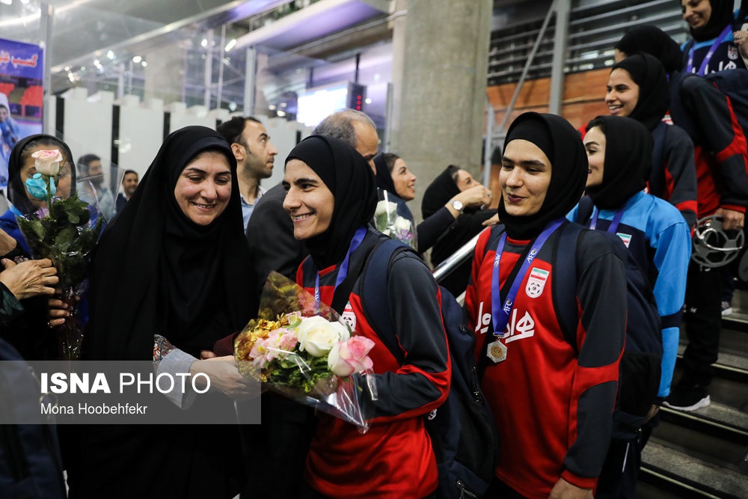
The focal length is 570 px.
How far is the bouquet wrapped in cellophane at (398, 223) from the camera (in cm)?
268.9
